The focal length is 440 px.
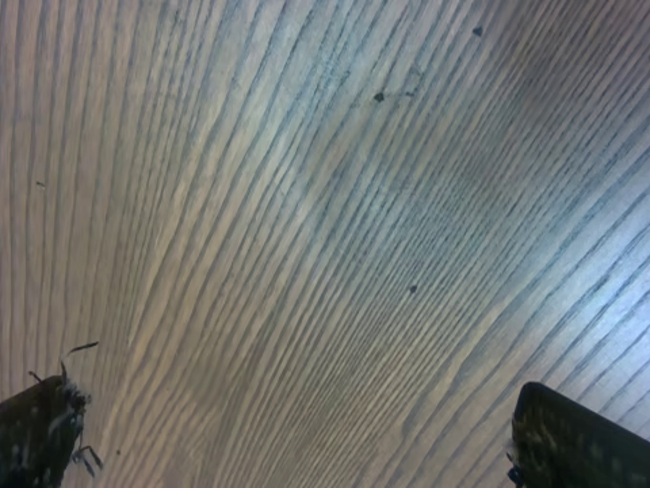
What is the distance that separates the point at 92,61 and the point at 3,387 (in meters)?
0.26

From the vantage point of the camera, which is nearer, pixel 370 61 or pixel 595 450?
pixel 595 450

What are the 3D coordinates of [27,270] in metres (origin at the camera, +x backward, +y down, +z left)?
(-0.265, 0.017, 0.187)

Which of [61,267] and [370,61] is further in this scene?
[61,267]

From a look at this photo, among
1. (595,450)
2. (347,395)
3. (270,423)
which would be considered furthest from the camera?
(270,423)

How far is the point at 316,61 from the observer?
18.2 centimetres

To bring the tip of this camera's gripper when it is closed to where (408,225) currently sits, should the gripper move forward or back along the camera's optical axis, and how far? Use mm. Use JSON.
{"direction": "forward", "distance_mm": 106}

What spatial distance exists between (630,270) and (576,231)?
0.092 ft

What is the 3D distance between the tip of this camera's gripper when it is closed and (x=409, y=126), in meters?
0.13

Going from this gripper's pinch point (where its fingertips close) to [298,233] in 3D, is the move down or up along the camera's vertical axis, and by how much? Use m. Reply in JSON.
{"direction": "up", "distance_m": 0.039}

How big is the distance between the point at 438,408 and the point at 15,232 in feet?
0.87

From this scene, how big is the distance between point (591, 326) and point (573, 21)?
0.13 metres

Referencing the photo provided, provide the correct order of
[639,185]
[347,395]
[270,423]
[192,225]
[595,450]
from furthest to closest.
[270,423]
[347,395]
[192,225]
[639,185]
[595,450]

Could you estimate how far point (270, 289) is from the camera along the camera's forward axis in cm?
23.1

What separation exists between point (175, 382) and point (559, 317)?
0.721 feet

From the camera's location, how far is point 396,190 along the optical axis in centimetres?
19.6

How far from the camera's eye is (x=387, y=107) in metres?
0.18

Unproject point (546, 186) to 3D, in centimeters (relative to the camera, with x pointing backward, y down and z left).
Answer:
(-18.2, -2.3, -9.0)

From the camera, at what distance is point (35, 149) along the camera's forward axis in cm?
22.9

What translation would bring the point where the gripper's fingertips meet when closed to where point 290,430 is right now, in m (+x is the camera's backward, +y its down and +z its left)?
(-0.173, 0.079, 0.017)

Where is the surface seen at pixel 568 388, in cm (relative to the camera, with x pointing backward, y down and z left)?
(-21.5, 6.9, -11.6)

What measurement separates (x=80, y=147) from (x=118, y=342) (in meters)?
0.12

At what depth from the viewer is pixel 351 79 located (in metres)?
0.18

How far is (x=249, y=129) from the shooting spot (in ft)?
0.66

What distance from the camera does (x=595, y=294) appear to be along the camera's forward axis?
0.20 m

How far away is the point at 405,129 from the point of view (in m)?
0.18
